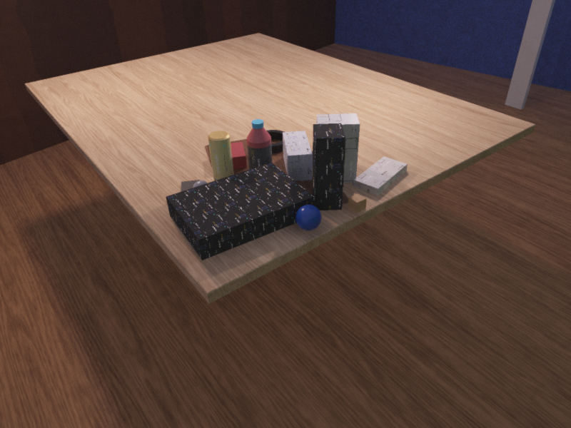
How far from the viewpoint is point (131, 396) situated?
158.7cm

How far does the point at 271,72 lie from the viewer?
1.889 metres

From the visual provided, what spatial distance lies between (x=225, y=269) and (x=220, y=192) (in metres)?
0.207

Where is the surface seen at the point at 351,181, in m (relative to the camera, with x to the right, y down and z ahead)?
(0.168, -0.083, 1.160)

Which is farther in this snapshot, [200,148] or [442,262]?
[442,262]

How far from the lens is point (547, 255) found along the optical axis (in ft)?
6.956

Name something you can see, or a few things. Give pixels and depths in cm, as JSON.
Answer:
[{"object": "cube", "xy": [357, 202], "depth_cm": 103.9}, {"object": "can", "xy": [220, 154], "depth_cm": 111.1}, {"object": "box", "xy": [297, 155], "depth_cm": 113.5}]

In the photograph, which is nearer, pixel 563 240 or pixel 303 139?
pixel 303 139

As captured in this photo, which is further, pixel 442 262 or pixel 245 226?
pixel 442 262

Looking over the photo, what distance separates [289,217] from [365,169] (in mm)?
320

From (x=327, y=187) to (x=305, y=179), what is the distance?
0.155 metres

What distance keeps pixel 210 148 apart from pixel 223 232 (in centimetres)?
27.6

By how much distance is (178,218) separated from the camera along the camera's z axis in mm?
1001

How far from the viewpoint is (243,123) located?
1.480 metres

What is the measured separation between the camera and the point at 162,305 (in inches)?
76.06

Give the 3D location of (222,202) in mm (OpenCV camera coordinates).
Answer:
(-140, -26, 1010)

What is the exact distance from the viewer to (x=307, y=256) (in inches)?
85.20

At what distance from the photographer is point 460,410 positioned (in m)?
1.510
